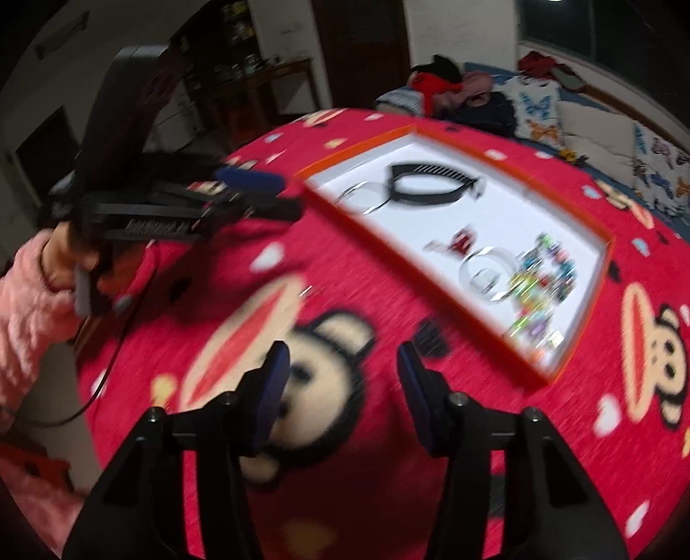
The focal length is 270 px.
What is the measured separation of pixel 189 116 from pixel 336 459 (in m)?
4.914

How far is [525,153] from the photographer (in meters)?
0.316

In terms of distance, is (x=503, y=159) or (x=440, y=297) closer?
(x=440, y=297)

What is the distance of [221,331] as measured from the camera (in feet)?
0.642

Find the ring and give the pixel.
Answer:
(487, 269)

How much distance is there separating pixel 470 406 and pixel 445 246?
6.58 inches

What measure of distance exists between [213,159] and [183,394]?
0.626 ft

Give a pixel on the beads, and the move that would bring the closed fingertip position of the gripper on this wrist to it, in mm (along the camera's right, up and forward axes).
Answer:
(539, 280), offset (158, 37, 47)

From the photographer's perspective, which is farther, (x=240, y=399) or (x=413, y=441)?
(x=413, y=441)

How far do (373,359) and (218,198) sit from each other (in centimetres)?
13.7

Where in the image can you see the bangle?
[362, 196]

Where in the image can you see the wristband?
(431, 185)

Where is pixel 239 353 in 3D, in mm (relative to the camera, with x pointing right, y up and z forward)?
(-80, -54, 181)

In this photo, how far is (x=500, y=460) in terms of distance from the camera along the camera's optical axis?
0.112 metres

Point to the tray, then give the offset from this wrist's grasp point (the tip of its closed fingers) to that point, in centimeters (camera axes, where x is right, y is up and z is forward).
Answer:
(544,373), offset (11.2, -1.6, -1.6)

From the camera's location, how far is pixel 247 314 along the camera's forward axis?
203 millimetres

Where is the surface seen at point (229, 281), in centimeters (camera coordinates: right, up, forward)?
(-10.9, -0.1, 22.9)

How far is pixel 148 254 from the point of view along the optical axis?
0.290 metres

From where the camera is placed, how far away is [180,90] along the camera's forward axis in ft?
9.229

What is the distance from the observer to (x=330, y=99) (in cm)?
215.9

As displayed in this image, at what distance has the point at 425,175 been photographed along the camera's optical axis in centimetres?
28.1

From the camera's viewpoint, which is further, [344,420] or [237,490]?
[344,420]
